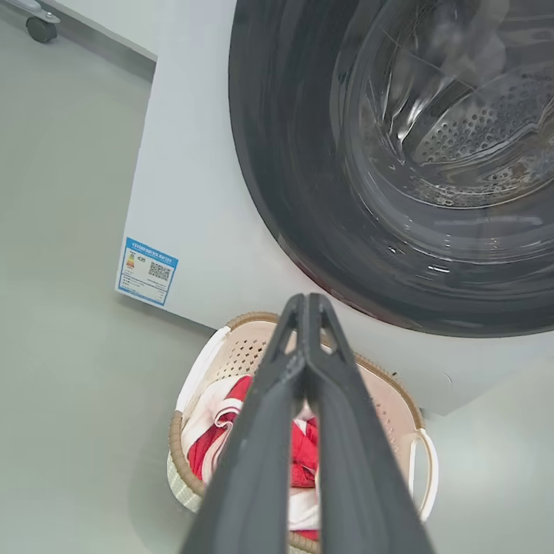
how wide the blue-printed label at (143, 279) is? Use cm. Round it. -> 7
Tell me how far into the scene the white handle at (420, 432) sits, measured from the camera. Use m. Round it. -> 0.49
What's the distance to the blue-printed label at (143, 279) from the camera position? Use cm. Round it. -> 52
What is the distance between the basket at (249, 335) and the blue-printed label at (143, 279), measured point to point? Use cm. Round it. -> 17
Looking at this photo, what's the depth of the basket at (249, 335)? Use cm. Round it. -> 50
